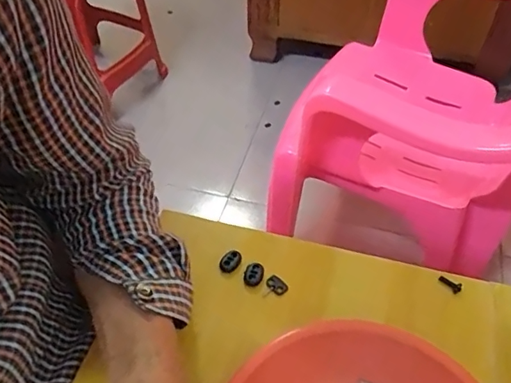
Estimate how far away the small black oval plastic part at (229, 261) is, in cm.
42.8
